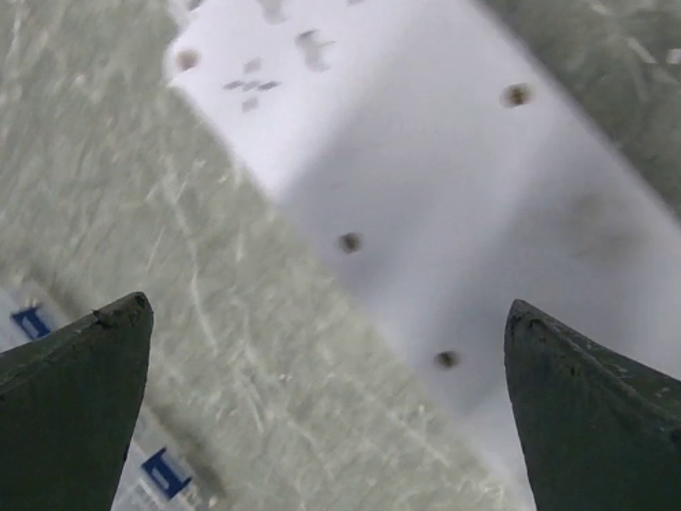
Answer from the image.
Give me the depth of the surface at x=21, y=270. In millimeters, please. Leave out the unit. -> 400
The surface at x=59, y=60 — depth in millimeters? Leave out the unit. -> 363
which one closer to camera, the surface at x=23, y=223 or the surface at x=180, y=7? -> surface at x=180, y=7
